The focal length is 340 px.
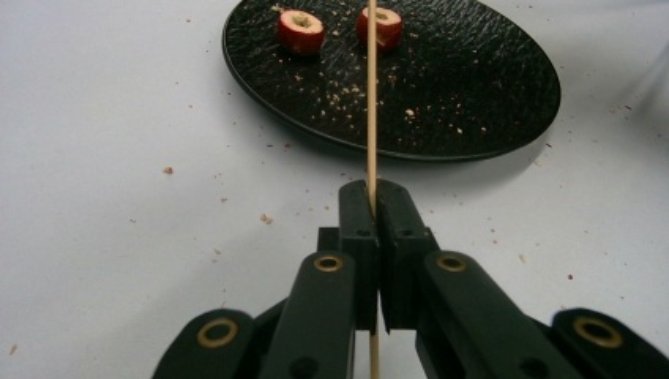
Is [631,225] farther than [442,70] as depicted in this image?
No

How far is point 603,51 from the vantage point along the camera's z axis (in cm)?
28.9

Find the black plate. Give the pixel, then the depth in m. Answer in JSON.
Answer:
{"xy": [472, 87], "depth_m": 0.216}

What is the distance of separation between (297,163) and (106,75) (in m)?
0.13

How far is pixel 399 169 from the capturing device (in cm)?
17.9

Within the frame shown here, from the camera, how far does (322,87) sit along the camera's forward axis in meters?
0.20

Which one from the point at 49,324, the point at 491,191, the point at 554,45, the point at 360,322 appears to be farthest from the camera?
the point at 554,45

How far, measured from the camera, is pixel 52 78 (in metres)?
0.19

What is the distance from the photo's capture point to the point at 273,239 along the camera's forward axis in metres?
0.15

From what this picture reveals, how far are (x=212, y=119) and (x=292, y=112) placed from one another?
0.05 m

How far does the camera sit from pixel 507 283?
0.477ft

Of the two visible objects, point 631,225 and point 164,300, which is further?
point 631,225

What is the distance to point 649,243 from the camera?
16.6 cm

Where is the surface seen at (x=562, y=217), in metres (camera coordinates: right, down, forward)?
(0.115, 0.014, 0.172)

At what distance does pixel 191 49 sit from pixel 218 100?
0.06 meters

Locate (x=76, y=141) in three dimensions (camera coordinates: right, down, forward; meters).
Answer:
(-0.128, -0.024, 0.168)

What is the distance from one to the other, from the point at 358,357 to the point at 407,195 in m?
0.07

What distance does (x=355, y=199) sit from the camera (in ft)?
0.31

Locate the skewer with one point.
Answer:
(371, 93)
